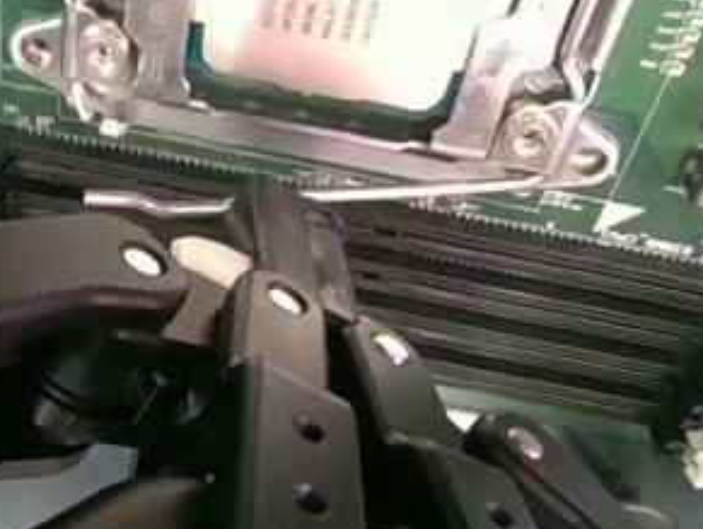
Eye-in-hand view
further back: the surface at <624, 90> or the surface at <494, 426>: the surface at <624, 90>
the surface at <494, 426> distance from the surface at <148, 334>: 0.05 meters
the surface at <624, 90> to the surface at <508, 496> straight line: 0.08 meters
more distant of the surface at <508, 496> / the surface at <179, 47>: the surface at <179, 47>
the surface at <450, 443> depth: 0.11 meters
